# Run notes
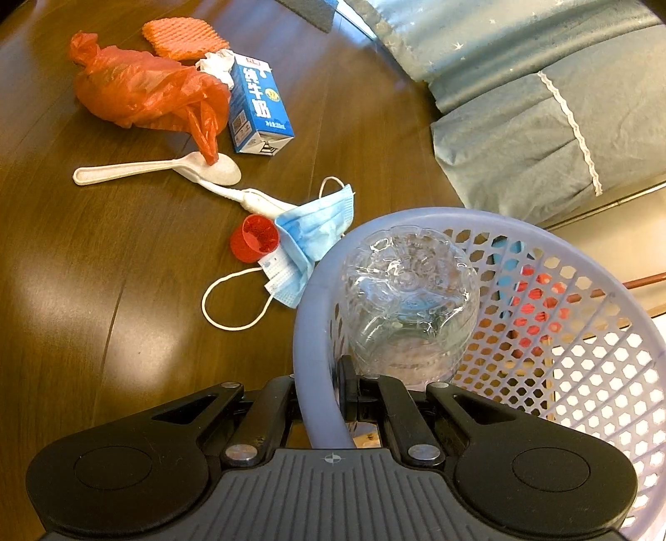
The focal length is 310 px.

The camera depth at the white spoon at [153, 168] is 250 millimetres.
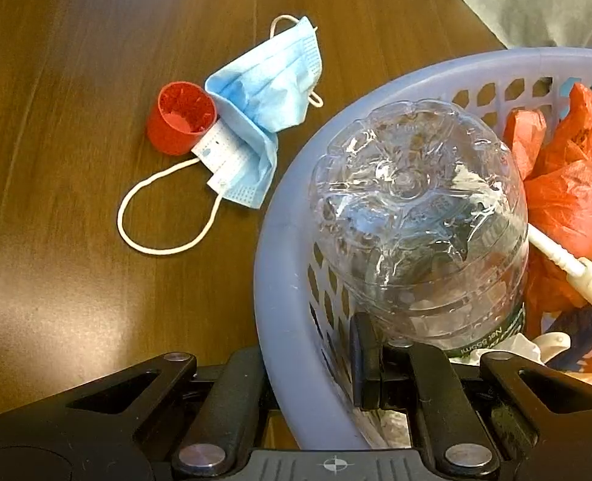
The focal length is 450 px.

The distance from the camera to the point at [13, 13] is 232 millimetres.
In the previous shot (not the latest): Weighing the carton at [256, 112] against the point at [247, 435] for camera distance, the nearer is the point at [247, 435].
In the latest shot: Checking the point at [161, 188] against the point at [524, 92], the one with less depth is the point at [524, 92].
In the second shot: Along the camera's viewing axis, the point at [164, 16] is 278 millimetres out.
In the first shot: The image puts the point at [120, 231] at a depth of 226 millimetres.
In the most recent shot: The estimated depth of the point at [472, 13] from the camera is 539 millimetres.
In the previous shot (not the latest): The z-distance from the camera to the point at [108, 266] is 213 millimetres.
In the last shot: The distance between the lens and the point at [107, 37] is 261 millimetres.
